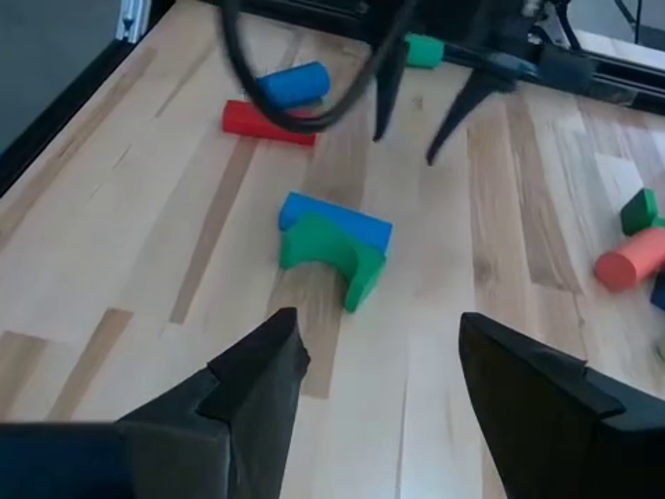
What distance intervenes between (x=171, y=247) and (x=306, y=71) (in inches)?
7.93

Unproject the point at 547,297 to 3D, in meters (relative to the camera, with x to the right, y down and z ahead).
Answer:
(0.153, 0.034, 0.314)

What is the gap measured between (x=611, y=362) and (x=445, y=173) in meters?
0.19

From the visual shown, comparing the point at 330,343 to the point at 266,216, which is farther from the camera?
the point at 266,216

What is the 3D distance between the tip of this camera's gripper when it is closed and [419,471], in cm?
15.8

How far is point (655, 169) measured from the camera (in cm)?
43.7

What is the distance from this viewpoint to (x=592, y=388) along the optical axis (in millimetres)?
66

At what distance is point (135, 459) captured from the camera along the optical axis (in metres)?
0.04

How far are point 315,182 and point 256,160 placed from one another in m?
0.05

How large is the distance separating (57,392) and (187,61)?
31.3 centimetres

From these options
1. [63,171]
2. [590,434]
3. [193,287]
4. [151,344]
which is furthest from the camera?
[63,171]

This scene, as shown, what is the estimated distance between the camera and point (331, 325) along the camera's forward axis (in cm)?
27.4

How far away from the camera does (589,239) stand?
35.9 centimetres

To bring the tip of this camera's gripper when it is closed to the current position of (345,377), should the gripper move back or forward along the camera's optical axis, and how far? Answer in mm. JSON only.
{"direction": "forward", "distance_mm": 146}

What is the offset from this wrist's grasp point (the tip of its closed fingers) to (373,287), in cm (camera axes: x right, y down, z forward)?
(1.4, 0.6, 18.1)

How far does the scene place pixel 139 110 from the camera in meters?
0.37

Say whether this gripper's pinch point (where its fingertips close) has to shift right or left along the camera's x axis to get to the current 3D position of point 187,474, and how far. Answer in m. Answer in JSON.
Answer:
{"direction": "left", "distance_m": 0.028}

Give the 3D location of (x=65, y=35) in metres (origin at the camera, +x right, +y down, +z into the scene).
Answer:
(-1.094, -0.879, 1.851)

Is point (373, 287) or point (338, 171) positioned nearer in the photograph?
point (373, 287)

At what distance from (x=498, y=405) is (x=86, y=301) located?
24.6cm

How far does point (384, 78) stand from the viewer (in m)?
0.31

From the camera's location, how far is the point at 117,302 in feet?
0.86

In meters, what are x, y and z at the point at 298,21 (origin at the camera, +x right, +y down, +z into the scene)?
(-0.037, -0.251, 0.494)

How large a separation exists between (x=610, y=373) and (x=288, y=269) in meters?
0.22

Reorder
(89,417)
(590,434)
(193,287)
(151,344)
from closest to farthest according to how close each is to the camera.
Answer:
(590,434) < (89,417) < (151,344) < (193,287)

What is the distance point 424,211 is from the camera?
1.142 ft

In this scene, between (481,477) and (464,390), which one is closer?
(481,477)
